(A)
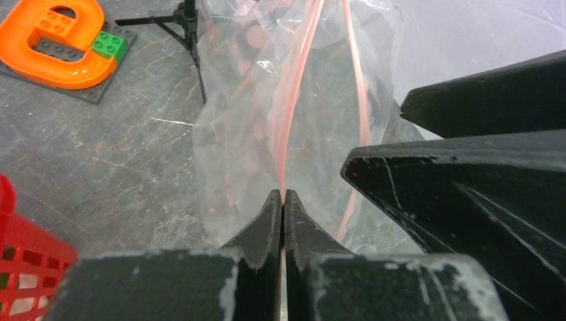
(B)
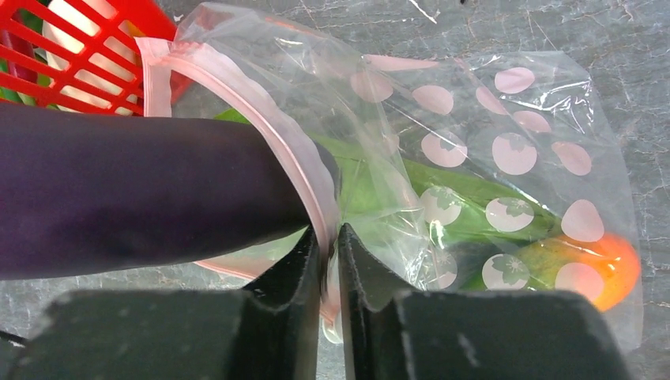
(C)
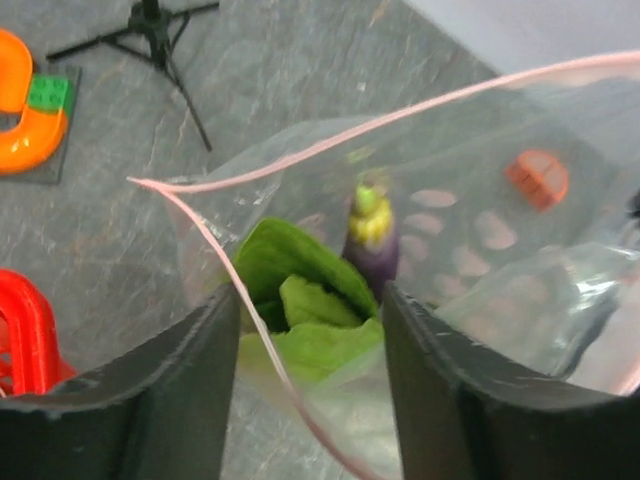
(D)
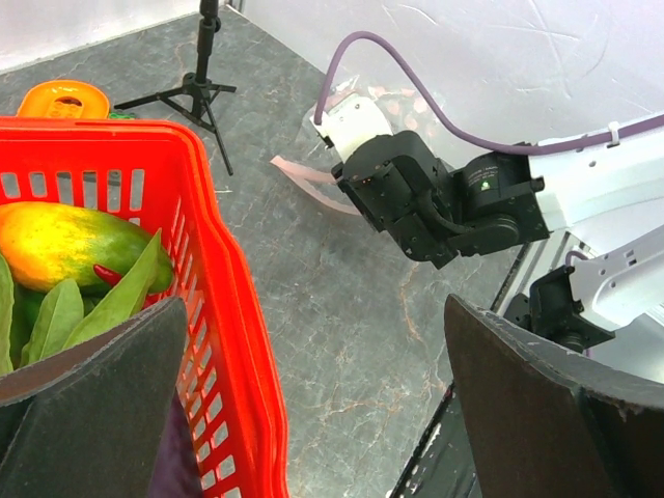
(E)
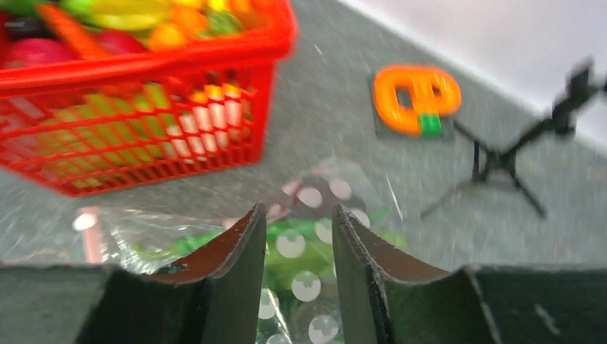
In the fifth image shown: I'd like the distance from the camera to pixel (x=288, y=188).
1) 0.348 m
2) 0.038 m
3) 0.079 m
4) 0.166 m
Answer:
1
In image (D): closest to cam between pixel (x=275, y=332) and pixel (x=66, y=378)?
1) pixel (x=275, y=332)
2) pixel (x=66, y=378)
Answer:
2
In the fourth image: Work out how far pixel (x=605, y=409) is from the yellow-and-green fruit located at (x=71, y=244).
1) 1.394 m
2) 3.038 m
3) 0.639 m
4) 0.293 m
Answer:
4
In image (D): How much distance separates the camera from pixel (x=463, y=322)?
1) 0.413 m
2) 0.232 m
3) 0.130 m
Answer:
3
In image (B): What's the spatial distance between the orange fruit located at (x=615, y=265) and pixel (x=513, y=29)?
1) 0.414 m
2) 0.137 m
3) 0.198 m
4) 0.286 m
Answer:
3
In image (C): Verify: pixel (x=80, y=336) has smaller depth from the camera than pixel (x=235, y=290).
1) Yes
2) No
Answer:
2
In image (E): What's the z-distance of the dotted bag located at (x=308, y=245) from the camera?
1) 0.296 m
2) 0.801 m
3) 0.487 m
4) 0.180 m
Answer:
1
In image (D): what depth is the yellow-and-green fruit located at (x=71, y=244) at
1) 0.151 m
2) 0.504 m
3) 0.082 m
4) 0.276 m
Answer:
4
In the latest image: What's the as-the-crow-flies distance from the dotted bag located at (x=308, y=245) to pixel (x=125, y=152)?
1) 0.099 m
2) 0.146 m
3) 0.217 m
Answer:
3
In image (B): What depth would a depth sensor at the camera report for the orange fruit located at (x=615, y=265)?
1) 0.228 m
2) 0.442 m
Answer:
1
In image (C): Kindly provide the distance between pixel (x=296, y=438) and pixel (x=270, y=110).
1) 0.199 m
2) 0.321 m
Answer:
2
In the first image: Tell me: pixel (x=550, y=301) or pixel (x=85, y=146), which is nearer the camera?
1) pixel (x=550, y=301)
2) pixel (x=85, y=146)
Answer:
1
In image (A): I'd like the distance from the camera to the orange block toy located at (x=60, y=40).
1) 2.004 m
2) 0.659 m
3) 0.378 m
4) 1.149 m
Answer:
3
